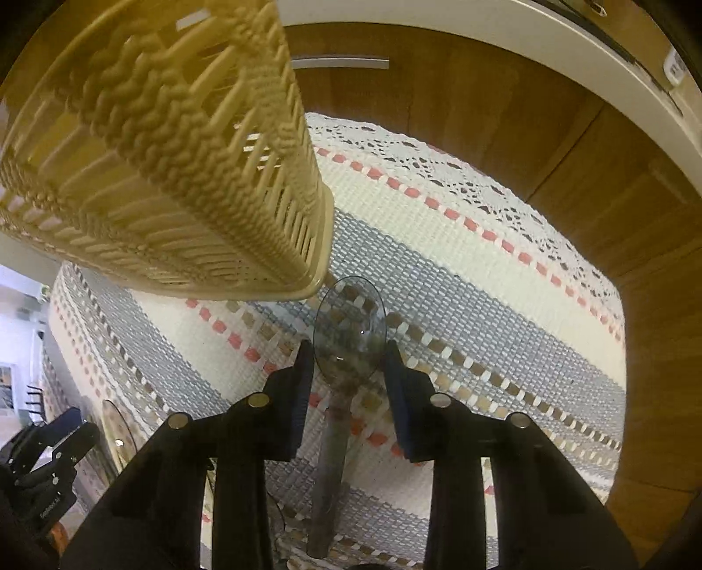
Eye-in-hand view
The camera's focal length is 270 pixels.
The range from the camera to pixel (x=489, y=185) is 5.7 in.
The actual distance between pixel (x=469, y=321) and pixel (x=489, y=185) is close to 3.4 in.
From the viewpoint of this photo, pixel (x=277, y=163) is 2.8 in away.
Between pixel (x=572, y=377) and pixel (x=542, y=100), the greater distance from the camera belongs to pixel (x=542, y=100).
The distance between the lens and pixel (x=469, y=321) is 5.0 in.
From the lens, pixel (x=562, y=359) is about 4.6 in away.
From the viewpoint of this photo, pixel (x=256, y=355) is 5.2 in away.
